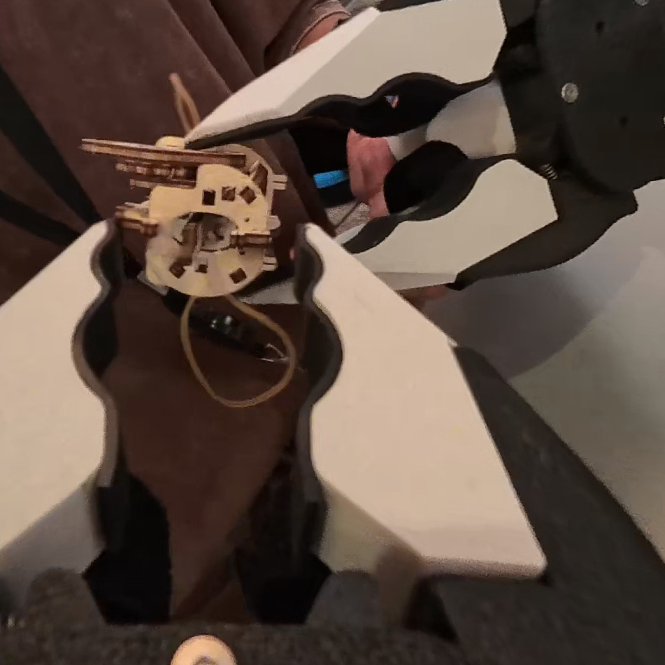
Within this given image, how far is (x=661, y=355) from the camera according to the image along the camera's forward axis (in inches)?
9.94

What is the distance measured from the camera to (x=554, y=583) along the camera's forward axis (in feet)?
0.227

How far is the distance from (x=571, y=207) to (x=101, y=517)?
17.3cm

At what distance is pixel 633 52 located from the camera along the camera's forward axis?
193 mm

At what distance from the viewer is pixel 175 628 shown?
0.054 m

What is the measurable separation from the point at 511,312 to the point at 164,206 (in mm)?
210

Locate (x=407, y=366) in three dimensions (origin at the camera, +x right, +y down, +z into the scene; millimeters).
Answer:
(10, 5, 94)

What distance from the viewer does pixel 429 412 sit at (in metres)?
0.086

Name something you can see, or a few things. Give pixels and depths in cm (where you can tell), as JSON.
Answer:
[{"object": "rubber band", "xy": [240, 370]}, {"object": "model", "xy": [207, 231], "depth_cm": 13.9}]

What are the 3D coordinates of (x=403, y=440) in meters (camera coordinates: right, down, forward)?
(0.008, 0.014, 0.082)

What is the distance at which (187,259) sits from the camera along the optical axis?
139mm

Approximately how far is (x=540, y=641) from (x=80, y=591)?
0.152 feet

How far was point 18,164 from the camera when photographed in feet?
0.656

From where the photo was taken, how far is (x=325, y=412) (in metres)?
0.084
